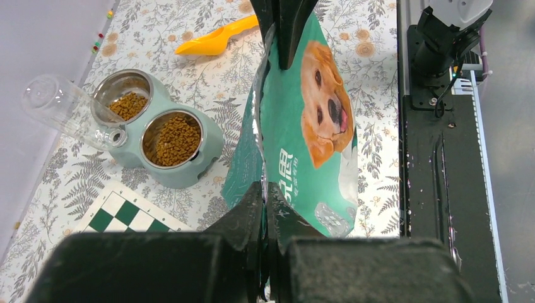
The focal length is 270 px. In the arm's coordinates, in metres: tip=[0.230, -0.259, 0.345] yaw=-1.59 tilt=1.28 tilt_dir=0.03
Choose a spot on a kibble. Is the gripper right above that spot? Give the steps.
Kibble: pixel (179, 138)
Going straight down, the gripper lands at: (264, 188)
Error right in the picture ≈ -0.214 m
Error up in the picture ≈ 0.190 m
Picture right, in the arm's axes = (cos(yaw), sin(yaw)) = (cos(-1.59), sin(-1.59)) = (-0.019, -1.000)
Picture up, in the arm's axes = (-sin(yaw), cos(yaw)) = (1.000, -0.019)
Move = error right × picture right + error up × picture up = -0.214 × (-0.019, -1.000) + 0.190 × (1.000, -0.019) = (0.194, 0.210) m
Target = tip + move = (0.230, -0.259) + (0.194, 0.210) = (0.424, -0.049) m
Length of the move = √(0.194² + 0.210²) = 0.286 m
Lined up (within 0.02 m)? 0.286 ≥ 0.02, so no
